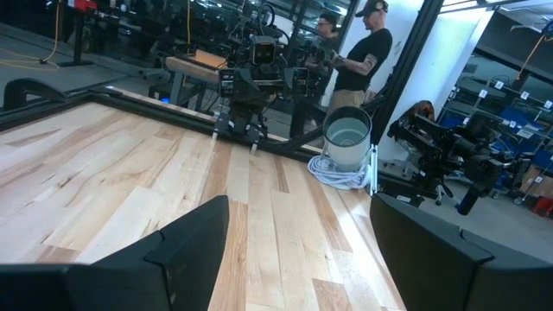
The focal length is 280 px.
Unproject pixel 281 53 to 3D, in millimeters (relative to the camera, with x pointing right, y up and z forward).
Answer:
(6, 219, 586)

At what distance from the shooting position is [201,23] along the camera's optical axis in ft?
10.626

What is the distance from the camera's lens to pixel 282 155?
2.568ft

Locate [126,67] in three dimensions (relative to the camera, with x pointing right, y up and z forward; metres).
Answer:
(-2.327, 1.392, 4.261)

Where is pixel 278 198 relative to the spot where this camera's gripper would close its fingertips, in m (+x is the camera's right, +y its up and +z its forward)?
(-0.009, -0.058, 0.433)

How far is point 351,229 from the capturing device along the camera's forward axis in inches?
20.61

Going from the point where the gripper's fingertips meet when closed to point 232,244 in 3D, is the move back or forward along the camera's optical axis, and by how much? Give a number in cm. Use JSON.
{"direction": "forward", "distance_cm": 26.5}

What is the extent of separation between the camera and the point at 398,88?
747 mm

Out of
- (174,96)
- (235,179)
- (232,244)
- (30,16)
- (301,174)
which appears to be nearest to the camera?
(232,244)

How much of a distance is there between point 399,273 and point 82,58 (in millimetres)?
5221

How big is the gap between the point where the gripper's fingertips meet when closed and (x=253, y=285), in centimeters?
25.3

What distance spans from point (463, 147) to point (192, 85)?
216.8 centimetres

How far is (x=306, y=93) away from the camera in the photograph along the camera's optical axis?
58.8 cm

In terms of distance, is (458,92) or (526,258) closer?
(526,258)

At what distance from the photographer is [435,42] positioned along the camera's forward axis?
4.922m

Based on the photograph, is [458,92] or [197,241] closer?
[197,241]

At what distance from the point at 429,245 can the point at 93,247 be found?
0.336 meters

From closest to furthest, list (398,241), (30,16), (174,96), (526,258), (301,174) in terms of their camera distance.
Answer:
(526,258), (398,241), (301,174), (174,96), (30,16)

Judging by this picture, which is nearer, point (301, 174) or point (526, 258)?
point (526, 258)

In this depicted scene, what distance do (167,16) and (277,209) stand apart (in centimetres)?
412.0

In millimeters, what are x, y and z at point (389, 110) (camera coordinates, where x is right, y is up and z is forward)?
(303, 132, 762)

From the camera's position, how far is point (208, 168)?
0.561 metres

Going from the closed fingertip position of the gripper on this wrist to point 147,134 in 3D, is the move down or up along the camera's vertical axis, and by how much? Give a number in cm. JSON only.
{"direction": "up", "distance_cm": 7.2}

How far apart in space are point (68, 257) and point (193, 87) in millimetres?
2414

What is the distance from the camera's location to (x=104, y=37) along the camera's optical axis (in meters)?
4.068

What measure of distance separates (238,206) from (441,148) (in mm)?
675

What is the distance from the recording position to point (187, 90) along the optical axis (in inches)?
90.68
